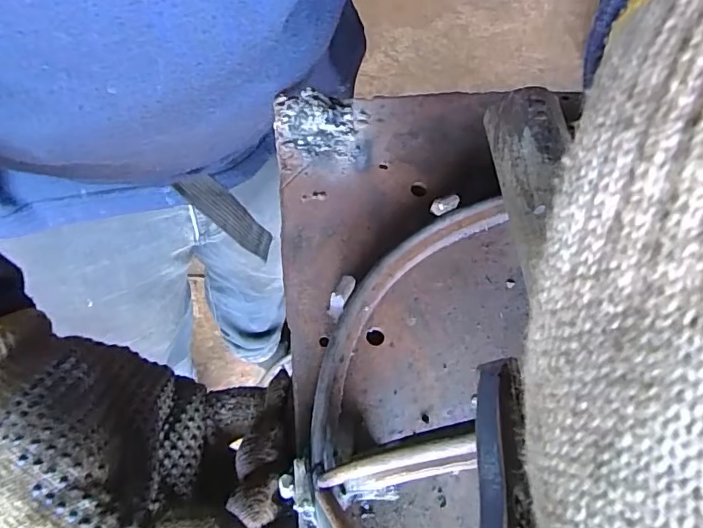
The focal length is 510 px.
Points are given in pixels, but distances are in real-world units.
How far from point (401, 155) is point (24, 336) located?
0.598 ft

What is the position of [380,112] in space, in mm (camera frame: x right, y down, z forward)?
(15, -79, 265)

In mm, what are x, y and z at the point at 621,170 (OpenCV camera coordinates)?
(32, -11, 61)

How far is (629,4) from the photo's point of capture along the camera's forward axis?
0.073 m

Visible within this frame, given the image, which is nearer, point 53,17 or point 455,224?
point 53,17

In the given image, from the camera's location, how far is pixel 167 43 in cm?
19.5

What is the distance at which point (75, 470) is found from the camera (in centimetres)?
15.6

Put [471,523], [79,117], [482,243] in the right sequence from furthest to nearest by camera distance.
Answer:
[482,243]
[79,117]
[471,523]

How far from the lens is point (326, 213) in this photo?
237 mm

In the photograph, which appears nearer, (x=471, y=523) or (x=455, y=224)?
(x=471, y=523)

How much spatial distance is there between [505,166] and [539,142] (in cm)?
1.6

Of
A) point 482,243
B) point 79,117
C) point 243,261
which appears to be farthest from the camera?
point 243,261

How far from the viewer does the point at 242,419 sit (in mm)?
230

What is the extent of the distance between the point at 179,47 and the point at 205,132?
0.212 feet

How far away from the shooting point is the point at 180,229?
17.00 inches

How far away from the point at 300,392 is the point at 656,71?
0.168 m

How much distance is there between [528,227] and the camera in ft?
0.646

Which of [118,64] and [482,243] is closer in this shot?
[118,64]

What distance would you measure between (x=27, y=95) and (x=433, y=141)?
18.0 centimetres

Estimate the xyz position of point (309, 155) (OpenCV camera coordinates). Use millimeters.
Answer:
(-20, -53, 249)

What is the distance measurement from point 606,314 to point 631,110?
0.026m

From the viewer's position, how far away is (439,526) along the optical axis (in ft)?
0.605

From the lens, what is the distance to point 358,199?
0.242m
